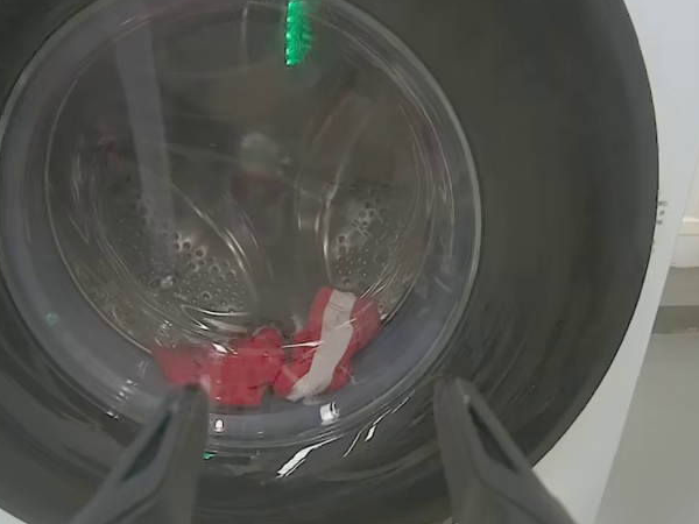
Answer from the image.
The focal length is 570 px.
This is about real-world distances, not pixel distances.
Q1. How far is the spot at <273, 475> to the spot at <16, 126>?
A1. Approx. 10.8 inches

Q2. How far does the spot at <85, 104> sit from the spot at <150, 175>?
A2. Approx. 2.5 inches

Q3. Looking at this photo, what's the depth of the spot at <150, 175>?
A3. Approx. 15.6 inches

